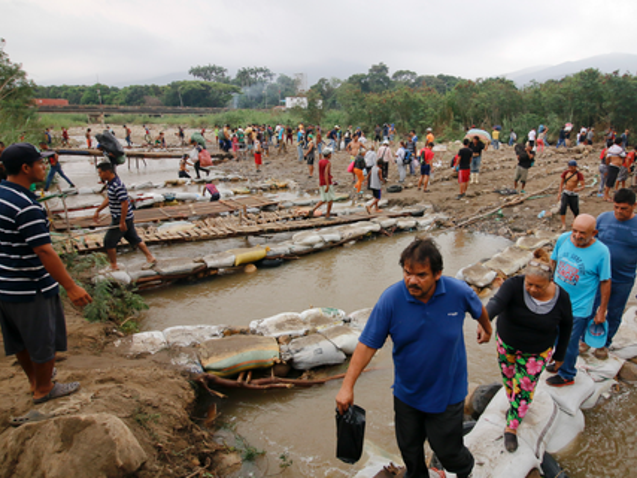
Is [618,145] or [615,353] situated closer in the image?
[615,353]

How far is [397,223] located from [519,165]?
11.5ft

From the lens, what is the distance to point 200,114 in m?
52.1

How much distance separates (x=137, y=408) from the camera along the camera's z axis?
8.98 feet

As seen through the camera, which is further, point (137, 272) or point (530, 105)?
point (530, 105)

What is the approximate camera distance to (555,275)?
9.28 feet

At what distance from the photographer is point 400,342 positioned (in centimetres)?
187

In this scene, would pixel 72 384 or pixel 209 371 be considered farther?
pixel 209 371

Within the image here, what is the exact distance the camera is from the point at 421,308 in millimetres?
1829

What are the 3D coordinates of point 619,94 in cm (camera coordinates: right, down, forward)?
(1358, -648, 1727)

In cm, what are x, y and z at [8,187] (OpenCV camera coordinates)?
(-166, -28, 241)

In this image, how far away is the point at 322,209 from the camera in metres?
9.87

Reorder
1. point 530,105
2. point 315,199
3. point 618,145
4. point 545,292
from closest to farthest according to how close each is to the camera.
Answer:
point 545,292 → point 618,145 → point 315,199 → point 530,105

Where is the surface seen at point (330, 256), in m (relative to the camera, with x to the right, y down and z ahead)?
(0.24, 0.31, 7.43)

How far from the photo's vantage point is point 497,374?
3614 millimetres

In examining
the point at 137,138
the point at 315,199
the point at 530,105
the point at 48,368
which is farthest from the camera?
the point at 137,138

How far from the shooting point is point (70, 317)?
14.7 feet

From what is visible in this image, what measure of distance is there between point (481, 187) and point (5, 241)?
34.7ft

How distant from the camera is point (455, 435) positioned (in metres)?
1.94

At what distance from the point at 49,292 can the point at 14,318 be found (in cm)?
22

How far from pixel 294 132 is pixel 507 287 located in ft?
90.6

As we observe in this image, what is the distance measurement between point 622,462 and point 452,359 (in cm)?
178

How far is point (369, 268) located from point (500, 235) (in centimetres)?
302
